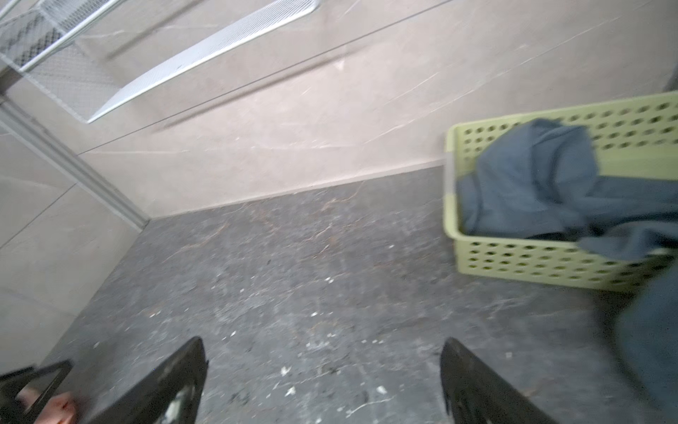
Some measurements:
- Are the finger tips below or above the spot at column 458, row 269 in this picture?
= below
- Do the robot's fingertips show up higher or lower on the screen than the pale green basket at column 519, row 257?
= lower
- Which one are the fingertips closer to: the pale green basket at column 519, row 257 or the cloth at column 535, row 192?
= pale green basket
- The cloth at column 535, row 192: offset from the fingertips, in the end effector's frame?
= right by 27.3 cm, then down by 2.8 cm, then forward by 21.7 cm
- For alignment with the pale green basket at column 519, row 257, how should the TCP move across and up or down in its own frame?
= right by 20.5 cm, then down by 6.3 cm
